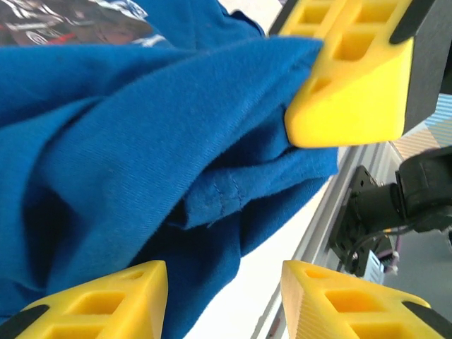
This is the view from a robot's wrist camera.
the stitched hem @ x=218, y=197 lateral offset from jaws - Left 0.2 cm.
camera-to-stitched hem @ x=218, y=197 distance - 9.2 cm.
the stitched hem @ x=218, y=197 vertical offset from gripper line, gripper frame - Up 2.4 cm.
